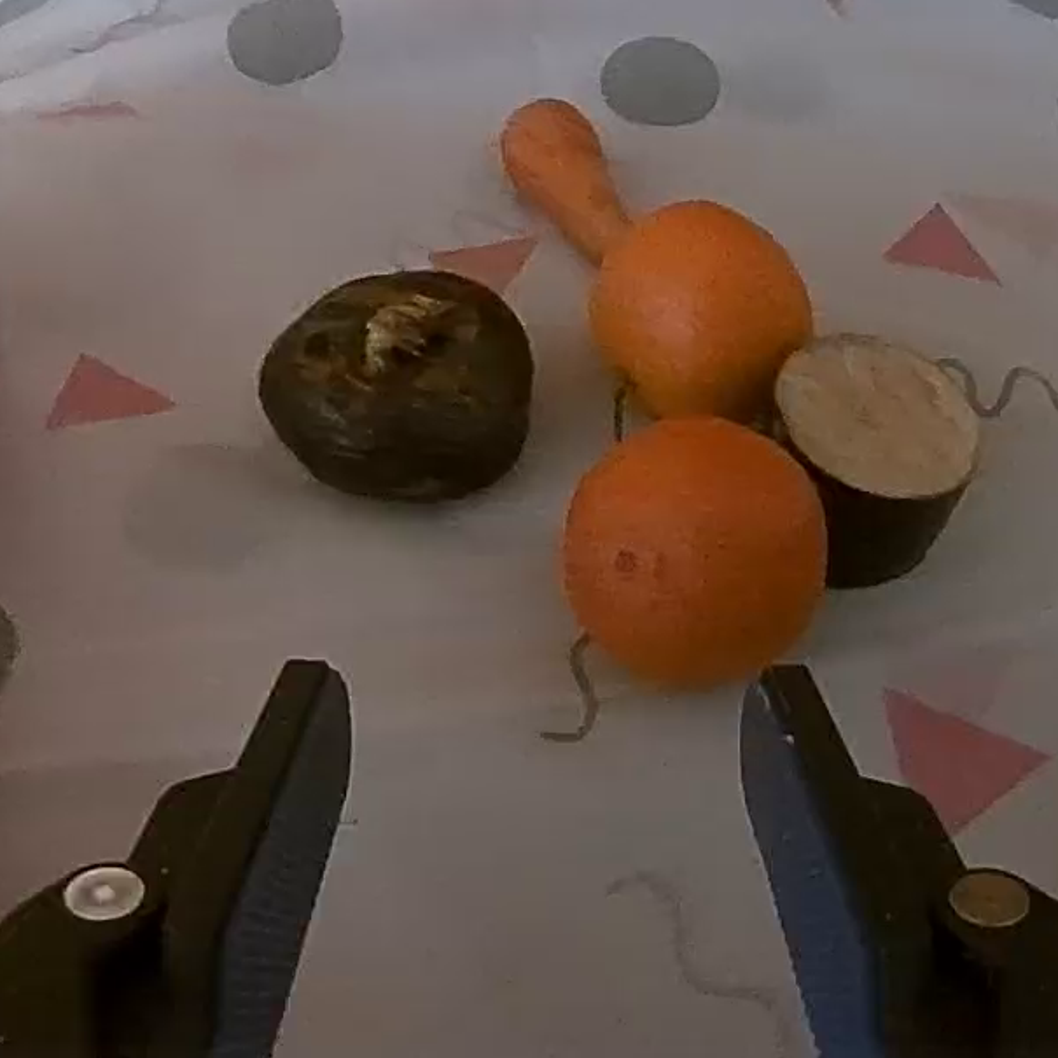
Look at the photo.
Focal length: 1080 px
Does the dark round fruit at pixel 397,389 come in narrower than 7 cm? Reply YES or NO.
YES.
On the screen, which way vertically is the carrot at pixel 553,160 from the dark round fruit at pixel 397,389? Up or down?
Up.
